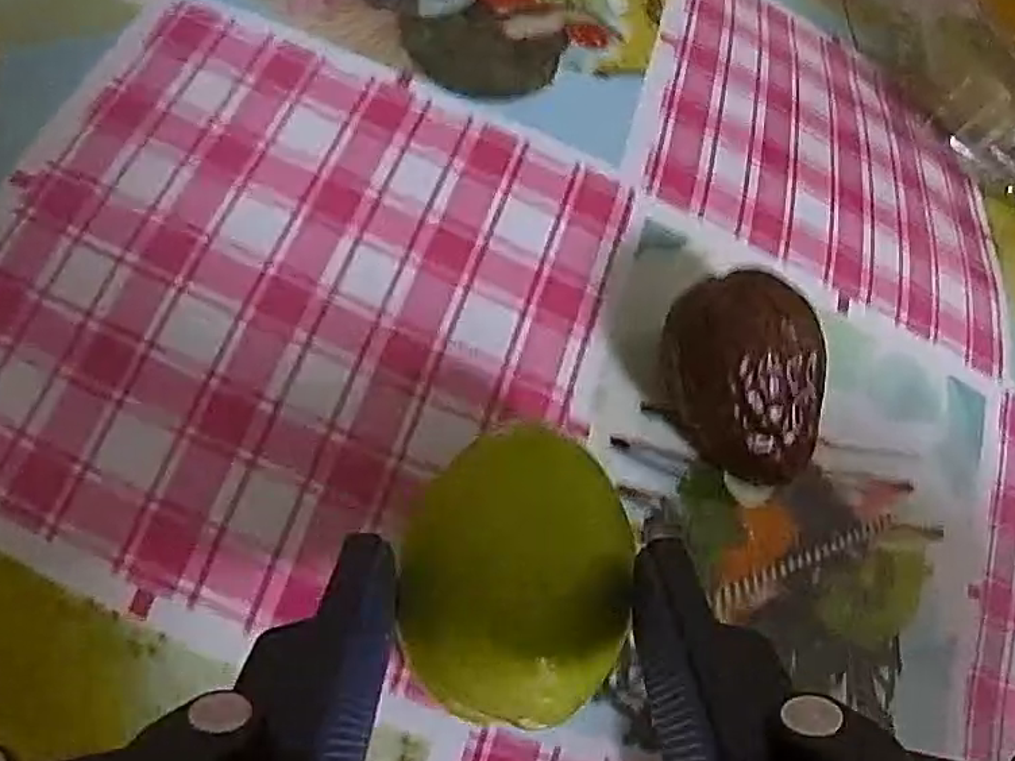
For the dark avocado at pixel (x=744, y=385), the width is 3.5 cm.
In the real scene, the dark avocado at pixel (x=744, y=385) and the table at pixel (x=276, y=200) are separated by 10.2 cm, point to point.
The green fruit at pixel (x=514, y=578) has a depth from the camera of 11.5 cm.
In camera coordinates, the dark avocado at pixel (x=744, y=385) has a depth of 15.5 cm.
